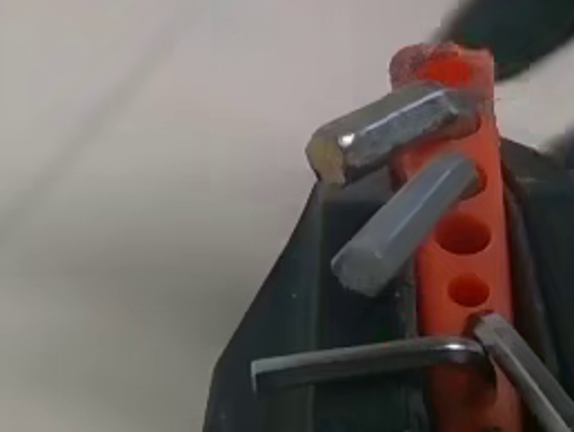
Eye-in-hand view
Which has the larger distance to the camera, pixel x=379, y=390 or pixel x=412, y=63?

pixel x=412, y=63

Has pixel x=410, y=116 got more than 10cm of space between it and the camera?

nope

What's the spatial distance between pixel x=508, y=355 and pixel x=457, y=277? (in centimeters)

~0.9cm

